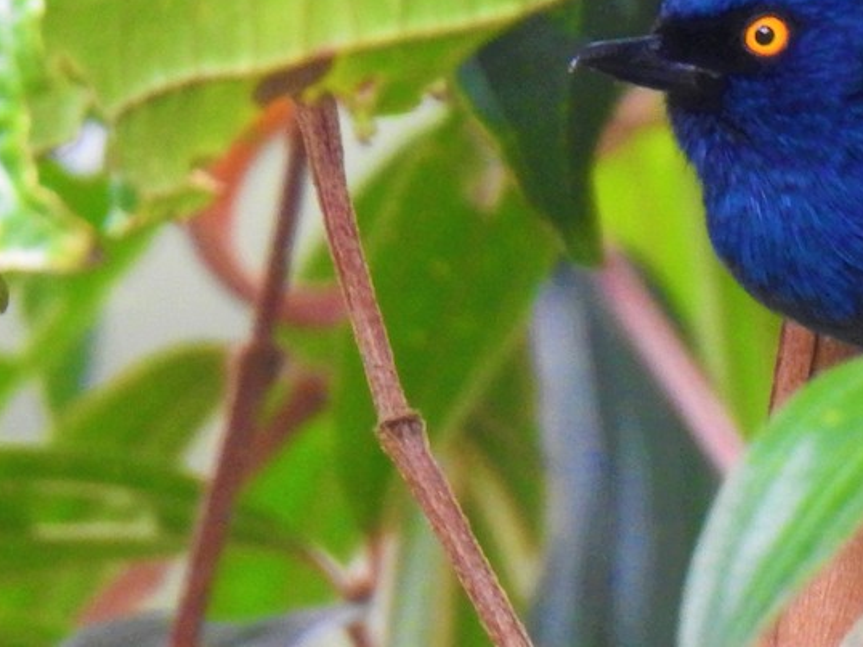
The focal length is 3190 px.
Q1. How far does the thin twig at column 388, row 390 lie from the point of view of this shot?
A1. 382 mm, roughly.

